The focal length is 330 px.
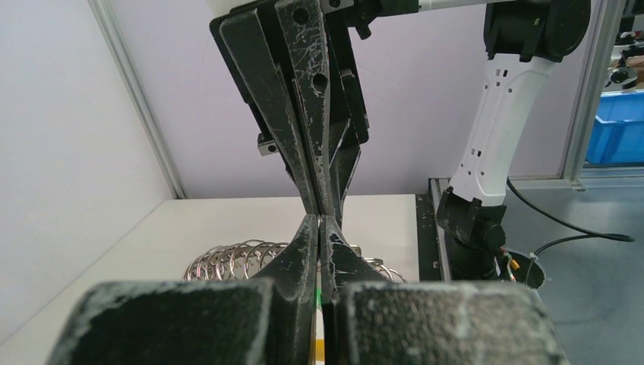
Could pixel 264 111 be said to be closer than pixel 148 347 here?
No

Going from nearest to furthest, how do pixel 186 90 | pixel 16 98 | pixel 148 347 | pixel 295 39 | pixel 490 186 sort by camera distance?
pixel 148 347 → pixel 295 39 → pixel 490 186 → pixel 16 98 → pixel 186 90

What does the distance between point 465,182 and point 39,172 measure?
76.7 centimetres

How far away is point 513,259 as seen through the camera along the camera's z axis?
539mm

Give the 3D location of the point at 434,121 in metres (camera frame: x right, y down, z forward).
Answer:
(0.249, -0.146, 0.746)

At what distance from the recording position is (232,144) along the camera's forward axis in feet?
2.89

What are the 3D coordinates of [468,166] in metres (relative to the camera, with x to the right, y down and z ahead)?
(0.199, -0.026, 0.451)

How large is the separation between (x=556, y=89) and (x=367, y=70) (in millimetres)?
382

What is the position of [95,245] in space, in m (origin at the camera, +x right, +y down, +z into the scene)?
(-0.520, 0.138, 0.735)

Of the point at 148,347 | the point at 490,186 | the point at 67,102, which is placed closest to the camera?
the point at 148,347

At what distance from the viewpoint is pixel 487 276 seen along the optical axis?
0.51 meters

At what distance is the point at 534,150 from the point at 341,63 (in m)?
0.69

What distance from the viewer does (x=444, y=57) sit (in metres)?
0.68

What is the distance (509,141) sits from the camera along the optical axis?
419 millimetres

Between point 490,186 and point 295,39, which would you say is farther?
point 490,186

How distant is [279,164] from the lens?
882mm

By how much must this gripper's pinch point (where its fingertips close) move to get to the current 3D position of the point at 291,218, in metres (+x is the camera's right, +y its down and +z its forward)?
(-0.076, 0.060, 0.614)

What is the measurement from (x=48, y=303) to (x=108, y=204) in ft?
0.76

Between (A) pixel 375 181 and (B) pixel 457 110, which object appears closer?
(B) pixel 457 110

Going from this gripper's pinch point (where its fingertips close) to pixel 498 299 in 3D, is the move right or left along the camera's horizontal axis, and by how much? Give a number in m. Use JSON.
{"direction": "right", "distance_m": 0.020}

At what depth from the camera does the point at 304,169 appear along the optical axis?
0.549ft

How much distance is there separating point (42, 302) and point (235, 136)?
0.53 meters

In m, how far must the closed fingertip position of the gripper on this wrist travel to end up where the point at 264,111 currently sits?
0.07

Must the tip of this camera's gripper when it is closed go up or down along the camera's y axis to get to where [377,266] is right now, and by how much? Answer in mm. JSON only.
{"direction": "down", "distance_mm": 127}

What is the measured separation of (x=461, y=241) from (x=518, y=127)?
174mm

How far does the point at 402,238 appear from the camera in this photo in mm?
643

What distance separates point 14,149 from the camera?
0.59 meters
